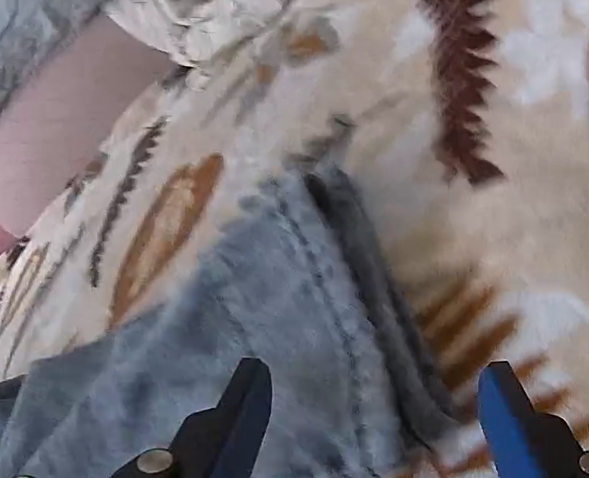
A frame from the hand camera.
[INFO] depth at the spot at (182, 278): 14.0 inches
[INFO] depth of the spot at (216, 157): 16.4 inches
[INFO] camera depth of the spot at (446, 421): 6.4 inches
